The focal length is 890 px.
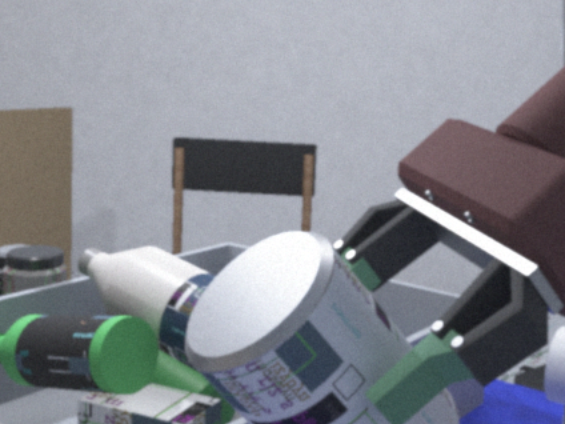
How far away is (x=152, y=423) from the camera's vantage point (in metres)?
0.786

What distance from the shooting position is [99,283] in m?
0.921

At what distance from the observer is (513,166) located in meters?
0.365

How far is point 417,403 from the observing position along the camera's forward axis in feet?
1.148

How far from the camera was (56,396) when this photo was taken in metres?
1.012
